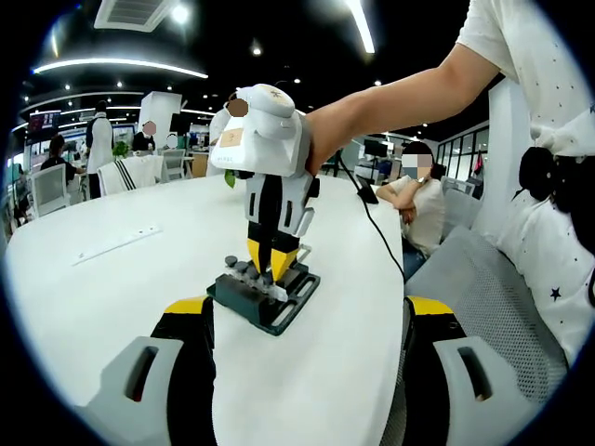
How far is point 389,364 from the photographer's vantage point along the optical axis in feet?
0.585

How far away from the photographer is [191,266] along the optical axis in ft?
1.071

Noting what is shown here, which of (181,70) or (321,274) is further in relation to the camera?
(181,70)

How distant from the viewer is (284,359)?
186 mm

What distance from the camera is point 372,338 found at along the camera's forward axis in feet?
0.733

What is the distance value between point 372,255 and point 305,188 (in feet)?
1.154

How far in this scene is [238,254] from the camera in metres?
0.401

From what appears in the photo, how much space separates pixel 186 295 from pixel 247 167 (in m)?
0.240

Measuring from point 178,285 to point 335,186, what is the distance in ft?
4.133

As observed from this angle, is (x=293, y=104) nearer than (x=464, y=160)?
Yes

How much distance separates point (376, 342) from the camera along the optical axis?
0.712 feet

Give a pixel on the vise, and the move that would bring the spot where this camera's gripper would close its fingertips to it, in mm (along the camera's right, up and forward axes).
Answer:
[280, 307], offset (-35, -73, 148)

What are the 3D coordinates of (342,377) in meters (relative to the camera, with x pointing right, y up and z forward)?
(0.046, -0.184, 0.165)

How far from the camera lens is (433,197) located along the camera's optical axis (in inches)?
36.57

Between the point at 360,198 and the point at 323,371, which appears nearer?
the point at 323,371

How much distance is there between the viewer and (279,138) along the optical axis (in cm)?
14.0

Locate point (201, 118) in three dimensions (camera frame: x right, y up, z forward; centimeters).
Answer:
(-320.1, 312.8, 505.6)

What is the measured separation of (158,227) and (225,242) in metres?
0.225
